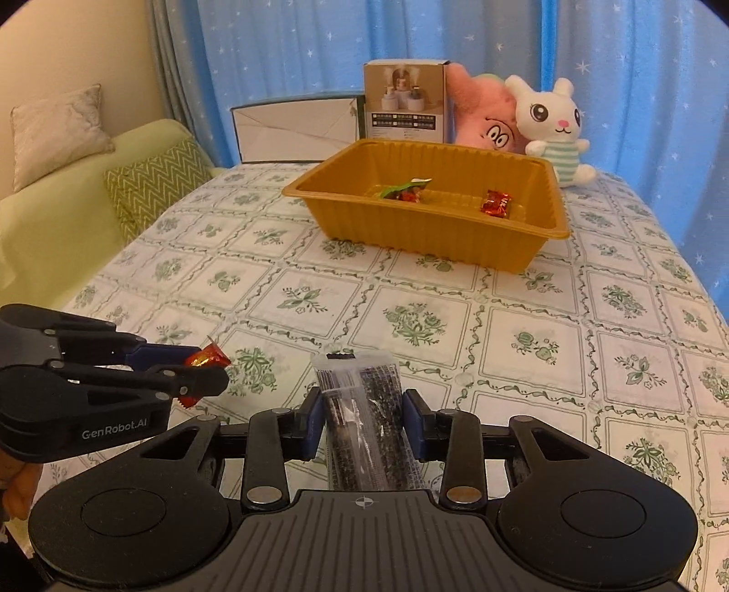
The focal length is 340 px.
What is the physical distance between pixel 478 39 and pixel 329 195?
0.63 meters

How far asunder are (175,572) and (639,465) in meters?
0.26

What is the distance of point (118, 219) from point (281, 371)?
125.5 centimetres

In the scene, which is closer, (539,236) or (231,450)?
(231,450)

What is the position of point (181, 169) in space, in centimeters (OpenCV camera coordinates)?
(-69.6, -55.6, 108.5)

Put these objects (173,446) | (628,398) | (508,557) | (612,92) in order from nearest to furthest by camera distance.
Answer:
(508,557) → (173,446) → (628,398) → (612,92)

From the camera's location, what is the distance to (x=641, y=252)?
323 millimetres

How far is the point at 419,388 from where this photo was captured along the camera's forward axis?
9.02 inches

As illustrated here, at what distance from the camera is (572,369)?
8.82 inches

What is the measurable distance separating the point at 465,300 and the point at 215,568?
0.920ft

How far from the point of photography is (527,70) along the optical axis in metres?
0.50

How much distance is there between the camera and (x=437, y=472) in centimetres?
16.4

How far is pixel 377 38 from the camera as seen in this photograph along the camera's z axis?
0.70 meters

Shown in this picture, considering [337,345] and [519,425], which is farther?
[337,345]

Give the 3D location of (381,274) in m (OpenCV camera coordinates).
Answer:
(0.017, -0.039, 0.326)

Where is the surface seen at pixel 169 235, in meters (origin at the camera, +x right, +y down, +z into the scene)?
(-0.288, -0.118, 0.438)

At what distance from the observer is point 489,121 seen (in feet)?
1.51

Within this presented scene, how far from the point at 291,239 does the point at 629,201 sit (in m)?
0.56

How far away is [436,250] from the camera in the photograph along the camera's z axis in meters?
0.33

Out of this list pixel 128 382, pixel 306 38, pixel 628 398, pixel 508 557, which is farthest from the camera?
pixel 306 38

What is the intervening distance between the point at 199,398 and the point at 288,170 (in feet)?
1.65

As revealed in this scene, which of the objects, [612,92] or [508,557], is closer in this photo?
[508,557]

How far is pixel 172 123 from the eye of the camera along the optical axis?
1.14 meters
